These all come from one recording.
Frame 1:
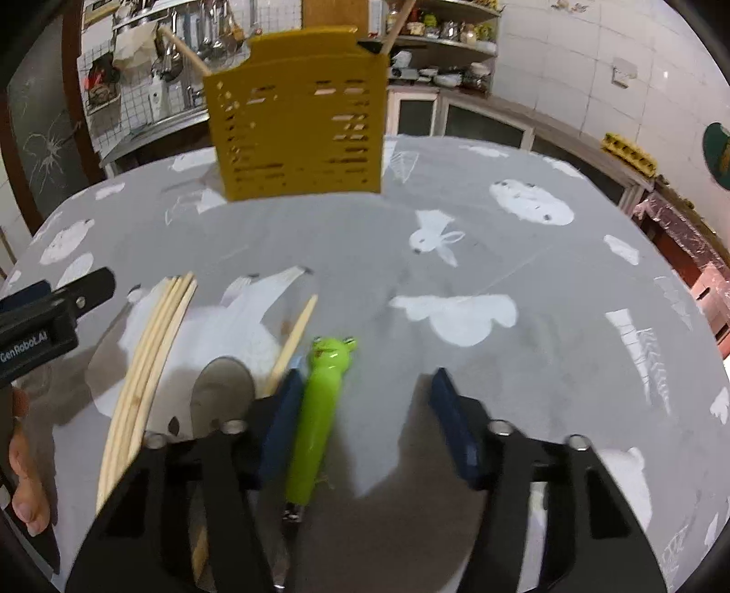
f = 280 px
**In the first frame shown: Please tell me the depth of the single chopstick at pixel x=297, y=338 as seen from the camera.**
13.8cm

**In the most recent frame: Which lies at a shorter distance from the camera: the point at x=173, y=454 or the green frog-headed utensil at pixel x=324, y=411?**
the point at x=173, y=454

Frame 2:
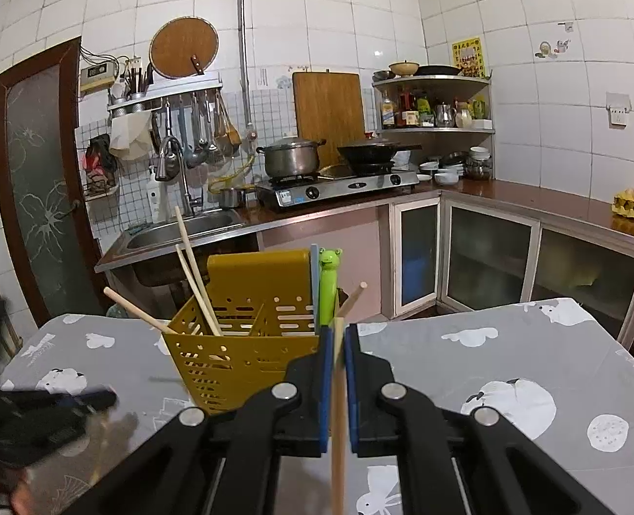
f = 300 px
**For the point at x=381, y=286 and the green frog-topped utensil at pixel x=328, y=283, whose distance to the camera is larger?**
the point at x=381, y=286

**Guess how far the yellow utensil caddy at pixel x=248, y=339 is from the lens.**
22.3cm

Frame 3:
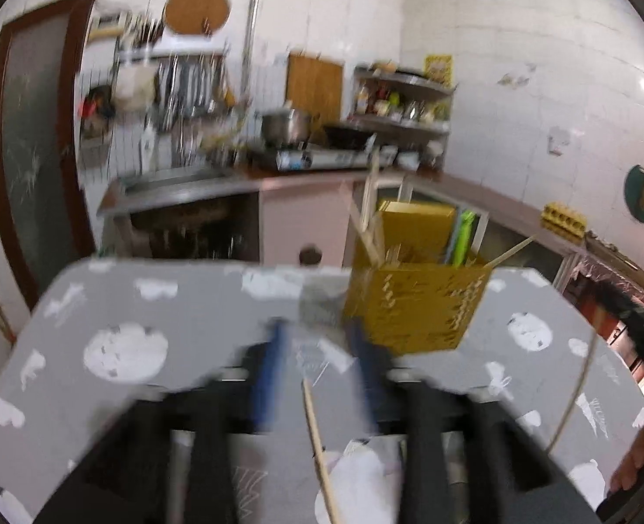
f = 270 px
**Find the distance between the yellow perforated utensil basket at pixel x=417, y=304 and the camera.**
27.2cm

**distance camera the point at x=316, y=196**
122.6cm

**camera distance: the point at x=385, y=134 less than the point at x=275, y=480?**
no

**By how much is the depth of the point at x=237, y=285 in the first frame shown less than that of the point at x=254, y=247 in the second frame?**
94.6cm

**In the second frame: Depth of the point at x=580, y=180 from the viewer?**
107.8cm

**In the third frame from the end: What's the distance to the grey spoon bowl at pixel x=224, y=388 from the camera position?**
12.0cm

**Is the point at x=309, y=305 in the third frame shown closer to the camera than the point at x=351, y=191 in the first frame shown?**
no

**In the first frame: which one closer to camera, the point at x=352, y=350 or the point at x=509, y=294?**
the point at x=352, y=350

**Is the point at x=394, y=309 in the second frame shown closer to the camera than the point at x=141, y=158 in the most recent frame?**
no

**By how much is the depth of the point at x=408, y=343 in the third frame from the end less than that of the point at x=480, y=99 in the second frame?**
134.0cm

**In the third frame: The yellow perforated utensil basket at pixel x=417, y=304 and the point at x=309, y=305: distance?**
15.7cm

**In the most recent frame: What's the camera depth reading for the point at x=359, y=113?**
171.7cm

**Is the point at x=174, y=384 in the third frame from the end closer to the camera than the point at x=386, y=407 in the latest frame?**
no

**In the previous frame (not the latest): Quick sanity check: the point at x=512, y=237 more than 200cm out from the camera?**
no

